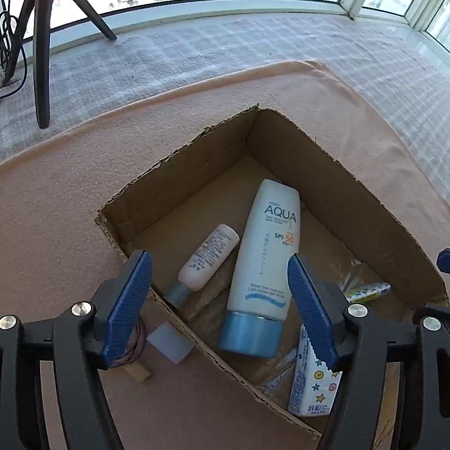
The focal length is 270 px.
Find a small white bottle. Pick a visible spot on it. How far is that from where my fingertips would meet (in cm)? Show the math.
Where the fingertips would meet: pixel (221, 255), depth ≈ 13.1 cm
Small white bottle: pixel (207, 258), depth ≈ 18.9 cm
Forward = object depth − fingertip depth = 18.9 − 13.1 = 5.8 cm
Right of the fingertips ≈ -1.0 cm
Down from the fingertips ≈ 1.7 cm
Total distance = √(forward² + right² + down²) = √(5.8² + (-1.0)² + 1.7²) = 6.1 cm
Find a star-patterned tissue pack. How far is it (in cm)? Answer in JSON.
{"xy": [311, 386], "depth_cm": 14.3}
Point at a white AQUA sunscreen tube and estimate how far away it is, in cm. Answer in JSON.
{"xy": [265, 261], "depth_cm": 18.8}
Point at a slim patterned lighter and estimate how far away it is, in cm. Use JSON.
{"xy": [369, 290], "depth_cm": 21.1}
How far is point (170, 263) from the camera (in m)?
0.203
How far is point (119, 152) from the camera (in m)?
0.252
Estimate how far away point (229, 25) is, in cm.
43.6
